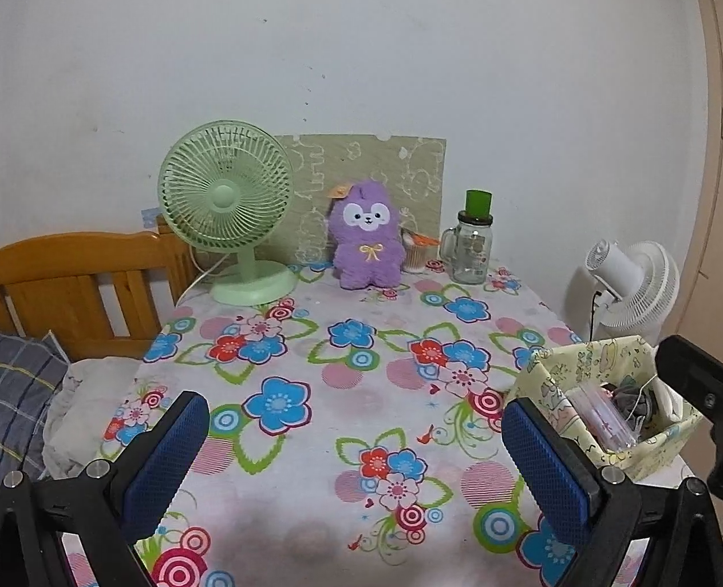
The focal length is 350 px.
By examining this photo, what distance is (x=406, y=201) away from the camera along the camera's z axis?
0.757 metres

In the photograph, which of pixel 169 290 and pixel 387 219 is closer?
pixel 387 219

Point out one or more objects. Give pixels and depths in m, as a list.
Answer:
- wooden headboard (64, 289): 0.678 m
- green lid (478, 203): 0.639 m
- purple plush toy (366, 241): 0.657 m
- flowered table (327, 409): 0.398 m
- green desk fan (230, 215): 0.495 m

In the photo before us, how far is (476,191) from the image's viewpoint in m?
0.638

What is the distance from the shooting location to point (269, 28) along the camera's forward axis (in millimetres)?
543

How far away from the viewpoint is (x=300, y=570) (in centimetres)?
22.2

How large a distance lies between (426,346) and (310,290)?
0.862 feet

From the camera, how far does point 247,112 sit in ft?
2.040

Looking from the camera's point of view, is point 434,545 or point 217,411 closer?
point 434,545

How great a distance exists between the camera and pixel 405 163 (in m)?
0.718

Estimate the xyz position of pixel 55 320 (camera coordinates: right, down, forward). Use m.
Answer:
(-0.847, 0.074, 0.704)

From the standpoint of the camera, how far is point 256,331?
541 millimetres

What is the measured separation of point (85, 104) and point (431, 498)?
3.153 ft

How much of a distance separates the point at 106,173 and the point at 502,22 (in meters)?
0.964

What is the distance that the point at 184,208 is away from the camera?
18.98 inches

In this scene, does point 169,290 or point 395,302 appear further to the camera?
point 169,290

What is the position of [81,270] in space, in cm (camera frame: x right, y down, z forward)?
(-69.2, -5.6, 66.8)

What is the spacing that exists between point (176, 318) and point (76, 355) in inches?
21.49
